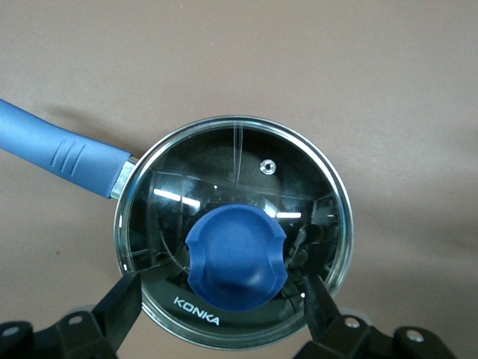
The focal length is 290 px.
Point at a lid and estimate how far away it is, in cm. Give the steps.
Position in the image: (219, 164)
Edges: (176, 131), (292, 332)
Span in the image = sqrt((292 - 176)^2 + (332 - 131)^2) = 232 px
True span ≈ 16.6 cm
Distance from the camera = focal length * true span / span in the image = 290 * 16.6 / 232 = 20.8 cm
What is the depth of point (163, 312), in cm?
21.1
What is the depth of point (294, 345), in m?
0.305
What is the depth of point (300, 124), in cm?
29.2
